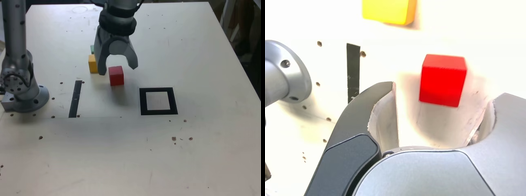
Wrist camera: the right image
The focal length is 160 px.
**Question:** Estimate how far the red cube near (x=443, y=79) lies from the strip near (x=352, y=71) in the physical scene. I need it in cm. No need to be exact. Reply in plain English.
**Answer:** The estimated distance from the red cube near (x=443, y=79) to the strip near (x=352, y=71) is 13 centimeters.

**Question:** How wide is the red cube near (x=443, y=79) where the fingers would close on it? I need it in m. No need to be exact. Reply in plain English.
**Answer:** Edge to edge, the red cube near (x=443, y=79) spans 0.04 meters.

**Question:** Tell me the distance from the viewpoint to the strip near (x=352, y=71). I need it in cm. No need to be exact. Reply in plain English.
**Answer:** From the lens, the strip near (x=352, y=71) is about 22 centimeters away.

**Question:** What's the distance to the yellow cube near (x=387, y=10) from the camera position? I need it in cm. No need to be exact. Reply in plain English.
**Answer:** The yellow cube near (x=387, y=10) lies at roughly 13 centimeters from the camera.

